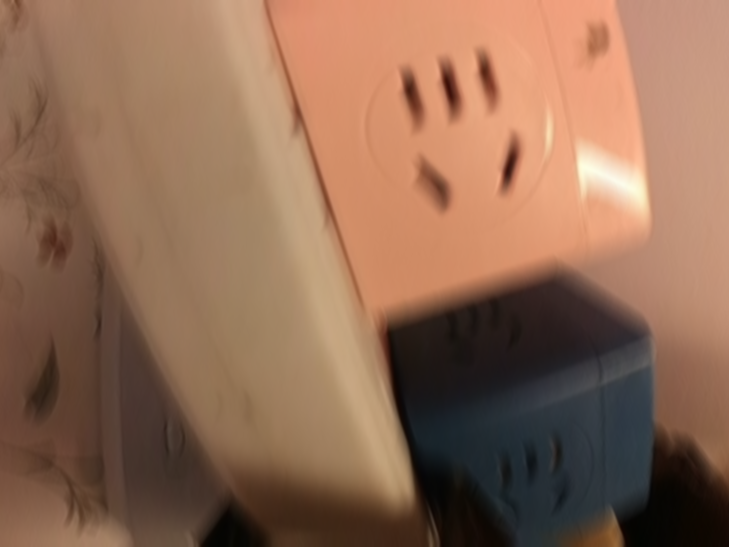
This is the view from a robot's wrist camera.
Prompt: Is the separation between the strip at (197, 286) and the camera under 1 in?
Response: no

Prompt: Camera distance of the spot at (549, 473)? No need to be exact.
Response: Its depth is about 4 in.

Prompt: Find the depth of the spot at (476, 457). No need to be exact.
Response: The spot at (476, 457) sits about 3 in away.

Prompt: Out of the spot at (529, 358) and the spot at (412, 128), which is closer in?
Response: The spot at (412, 128).

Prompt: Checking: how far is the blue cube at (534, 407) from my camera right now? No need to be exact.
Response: That's 3 in.

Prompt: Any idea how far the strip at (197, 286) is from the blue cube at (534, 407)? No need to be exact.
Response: 3 in

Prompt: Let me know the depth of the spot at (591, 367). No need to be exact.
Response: The depth is 3 in.

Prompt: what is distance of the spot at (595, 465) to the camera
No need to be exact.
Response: I'd say 4 in.

